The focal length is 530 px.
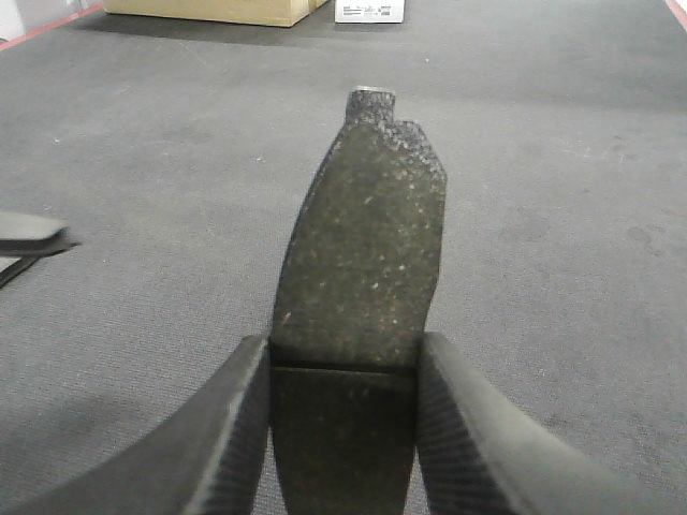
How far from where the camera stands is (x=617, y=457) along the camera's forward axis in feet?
1.110

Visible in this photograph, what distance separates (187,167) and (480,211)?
13.69 inches

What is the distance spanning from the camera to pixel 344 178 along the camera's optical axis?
0.114m

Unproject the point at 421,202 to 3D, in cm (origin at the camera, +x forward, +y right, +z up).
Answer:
(11.4, 1.7, 0.8)

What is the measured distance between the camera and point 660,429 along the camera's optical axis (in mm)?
352

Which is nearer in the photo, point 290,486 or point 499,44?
point 290,486

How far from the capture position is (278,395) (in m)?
0.116

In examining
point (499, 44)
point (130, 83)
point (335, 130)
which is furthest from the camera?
point (499, 44)

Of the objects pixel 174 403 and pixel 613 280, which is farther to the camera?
pixel 613 280

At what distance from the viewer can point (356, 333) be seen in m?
0.114

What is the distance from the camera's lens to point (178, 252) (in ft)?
1.678

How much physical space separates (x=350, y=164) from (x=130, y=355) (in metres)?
0.358

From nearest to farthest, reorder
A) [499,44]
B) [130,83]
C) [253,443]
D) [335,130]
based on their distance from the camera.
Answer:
[253,443] → [335,130] → [130,83] → [499,44]

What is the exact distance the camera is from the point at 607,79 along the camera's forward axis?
2.736 ft

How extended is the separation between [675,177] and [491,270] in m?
0.284

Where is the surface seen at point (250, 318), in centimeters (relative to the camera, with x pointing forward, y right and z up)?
(44.0, -7.6, -6.5)

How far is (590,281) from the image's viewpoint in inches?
18.37

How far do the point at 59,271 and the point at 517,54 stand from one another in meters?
0.808

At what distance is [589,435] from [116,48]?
39.98 inches

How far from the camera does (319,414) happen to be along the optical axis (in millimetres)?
116

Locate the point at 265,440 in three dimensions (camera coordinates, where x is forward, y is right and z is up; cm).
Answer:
(11.3, -1.6, -4.2)

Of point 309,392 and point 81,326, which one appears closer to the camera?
point 309,392

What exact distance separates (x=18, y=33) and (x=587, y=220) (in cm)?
117.7
